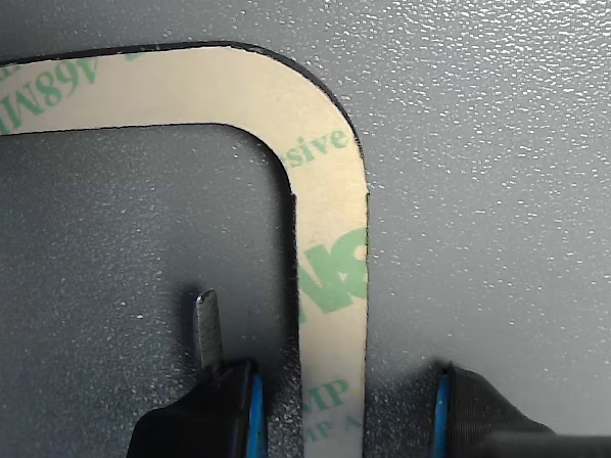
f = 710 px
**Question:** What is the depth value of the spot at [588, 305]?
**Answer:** 11.8 cm

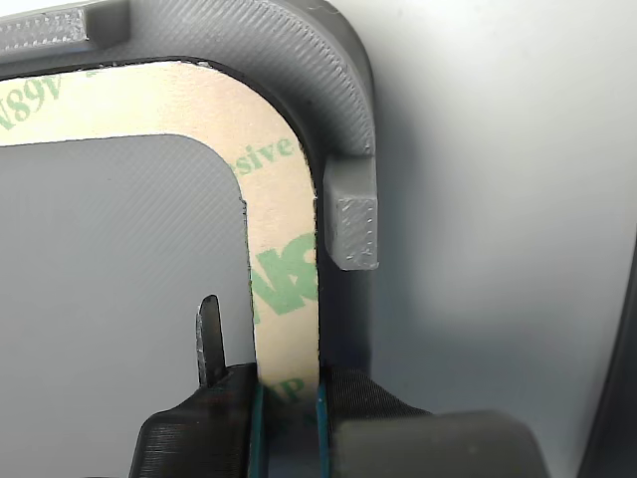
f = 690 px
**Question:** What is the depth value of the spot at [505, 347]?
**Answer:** 19.8 cm

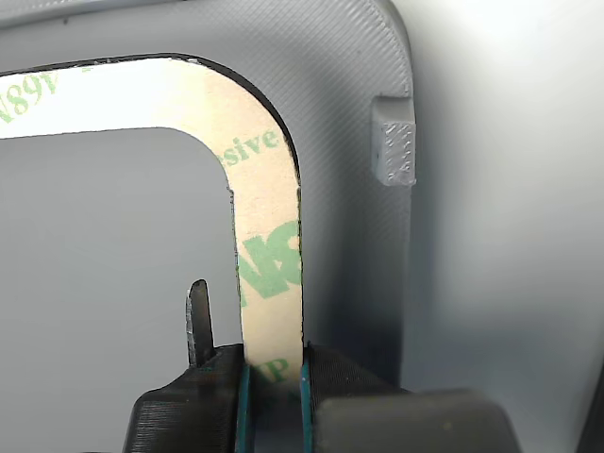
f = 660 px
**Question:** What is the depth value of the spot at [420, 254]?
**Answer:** 20.5 cm

